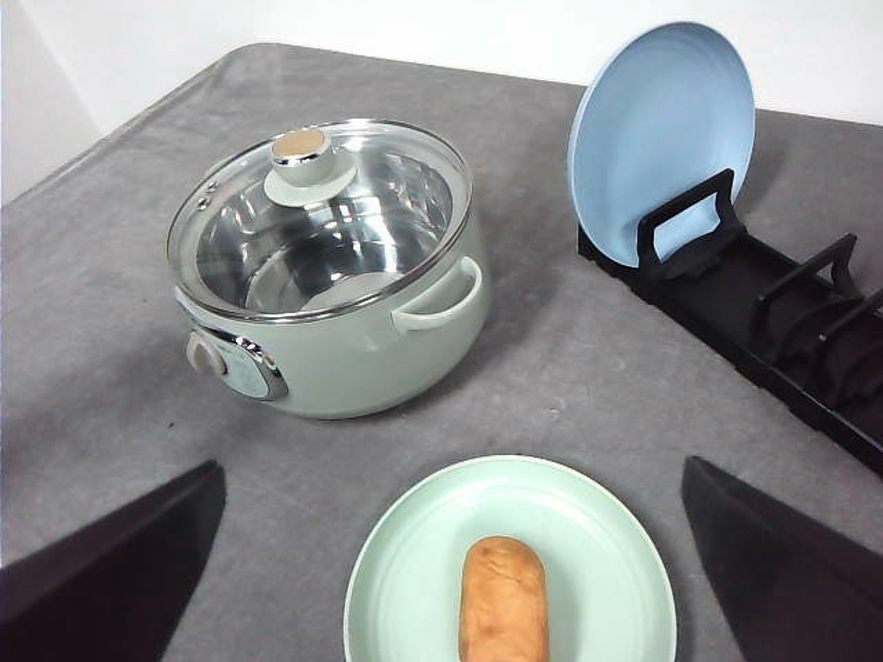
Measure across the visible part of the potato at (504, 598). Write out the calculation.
Actual size ≈ 4.9 cm
Edges: (461, 598), (547, 598)
Apparent size = 547 - 461 = 86 px
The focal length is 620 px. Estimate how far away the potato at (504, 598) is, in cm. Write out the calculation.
Depth = focal length · actual size / apparent size = 620 · 4.9 / 86 = 35.3 cm
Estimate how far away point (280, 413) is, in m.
0.531
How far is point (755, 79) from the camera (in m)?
0.704
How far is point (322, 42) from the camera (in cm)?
99.3
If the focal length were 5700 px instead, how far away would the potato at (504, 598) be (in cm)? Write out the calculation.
Depth = focal length · actual size / apparent size = 5700 · 4.9 / 86 = 324.8 cm
